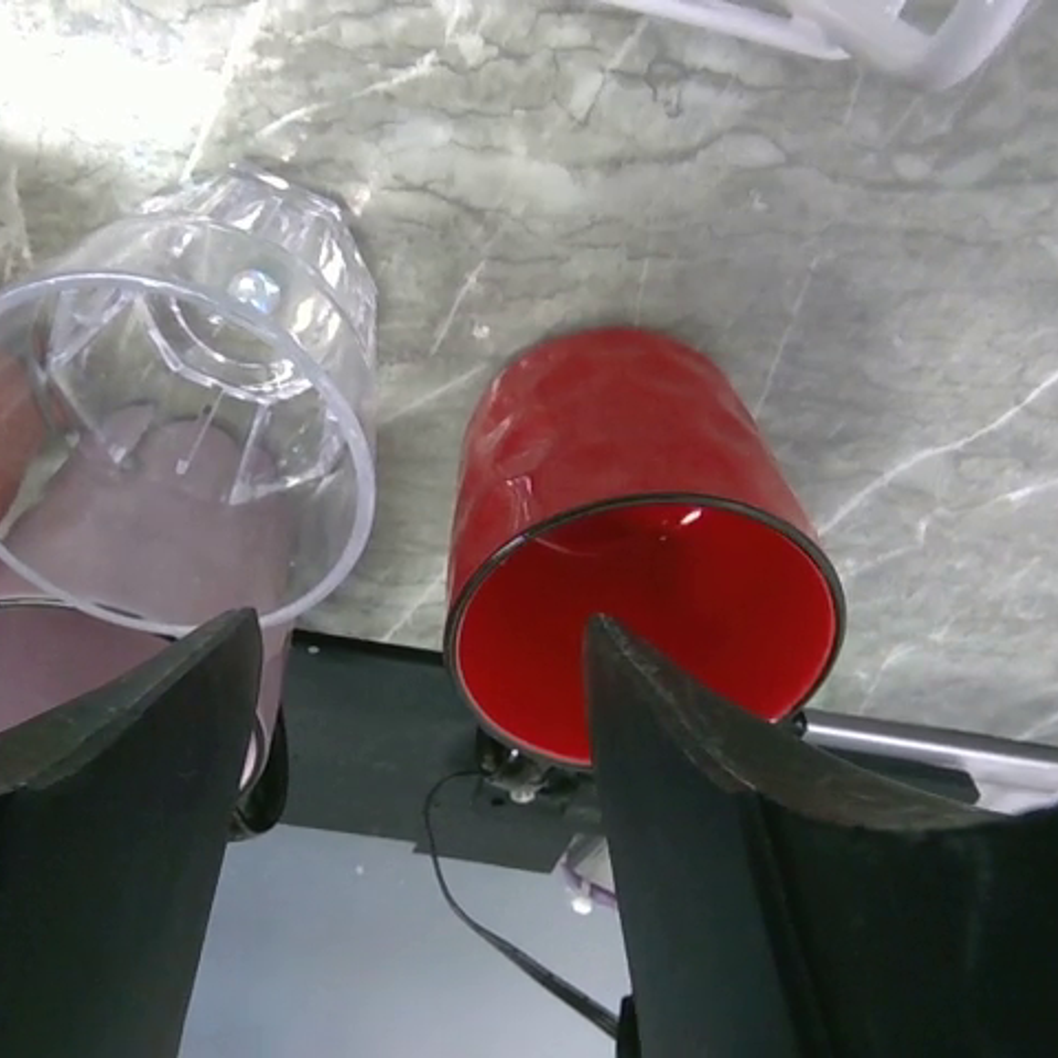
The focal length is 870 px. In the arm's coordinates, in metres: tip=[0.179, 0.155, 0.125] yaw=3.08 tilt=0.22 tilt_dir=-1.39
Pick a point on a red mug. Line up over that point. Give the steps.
Red mug: pixel (622, 490)
Going straight down, the gripper lands at: (453, 333)
Gap right in the picture ≈ 0.038 m
Gap up in the picture ≈ 0.007 m (measured in the arm's xy plane; from this camera angle, the point appears below the landing spot)
Picture right, in the arm's axes = (cos(yaw), sin(yaw)) = (cos(3.08), sin(3.08)) = (-0.998, 0.062)
Picture up, in the arm's axes = (-sin(yaw), cos(yaw)) = (-0.062, -0.998)
Move = gap right × picture right + gap up × picture up = 0.038 × (-0.998, 0.062) + 0.007 × (-0.062, -0.998) = (-0.038, -0.005) m
Target = tip + move = (0.179, 0.155) + (-0.038, -0.005) = (0.141, 0.150) m
Distance to move = √((-0.038)² + (-0.005)²) = 0.038 m
Lined up before moving (within 0.02 m)? 0.038 ≥ 0.02, so no
